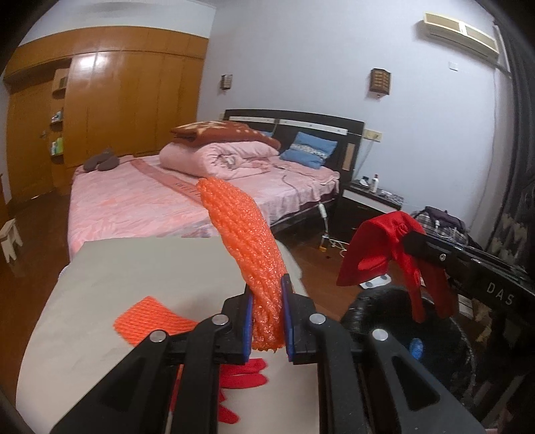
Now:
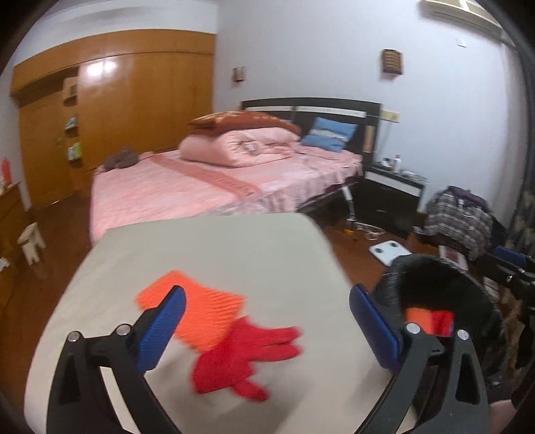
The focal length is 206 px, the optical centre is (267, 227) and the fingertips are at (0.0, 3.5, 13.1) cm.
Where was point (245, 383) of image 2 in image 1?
[218, 407]
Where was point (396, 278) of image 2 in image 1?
[361, 313]
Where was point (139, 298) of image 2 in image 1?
[118, 323]
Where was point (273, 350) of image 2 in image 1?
[242, 378]
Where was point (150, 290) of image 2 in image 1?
[128, 315]
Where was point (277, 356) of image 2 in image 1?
[245, 384]
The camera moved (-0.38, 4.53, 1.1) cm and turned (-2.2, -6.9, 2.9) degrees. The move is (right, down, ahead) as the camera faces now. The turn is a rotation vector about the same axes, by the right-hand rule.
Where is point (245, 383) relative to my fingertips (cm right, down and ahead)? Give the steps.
In image 1: (218, 407)
Lens distortion: too large to triangulate
Estimated depth ~ 17.7 cm
Right of the camera ~ -2.4 cm
Down from the camera ~ 17.2 cm
Offset = (right, down, depth) - fingertips = (-2.4, 17.2, 17.7) - (0.0, 3.5, 13.1) = (-2.4, 13.7, 4.6) cm
Between the fingers? no
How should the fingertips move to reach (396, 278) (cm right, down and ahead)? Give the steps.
In image 1: (361, 313)
Lens distortion: too large to triangulate
Estimated depth ~ 28.6 cm
Right of the camera ~ 21.5 cm
Down from the camera ~ 8.5 cm
Offset = (right, down, depth) - fingertips = (21.5, 8.5, 28.6) - (0.0, 3.5, 13.1) = (21.5, 5.0, 15.5) cm
Between the fingers? no
